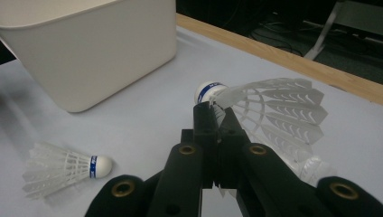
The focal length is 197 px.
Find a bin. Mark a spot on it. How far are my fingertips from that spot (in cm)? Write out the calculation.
Where the fingertips would meet: pixel (206, 119), depth ≈ 11.2 cm
Bin: pixel (91, 50), depth ≈ 26.1 cm
Ahead = object depth - fingertip depth = 26.1 - 11.2 = 14.9 cm
Right of the fingertips ≈ -14.1 cm
Down from the fingertips ≈ -8.4 cm
Straight-line distance = √(ahead² + right² + down²) = √(14.9² + (-14.1)² + (-8.4)²) = 22.2 cm
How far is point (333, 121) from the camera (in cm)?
30.3
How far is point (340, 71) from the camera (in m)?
0.419
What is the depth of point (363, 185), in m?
0.237
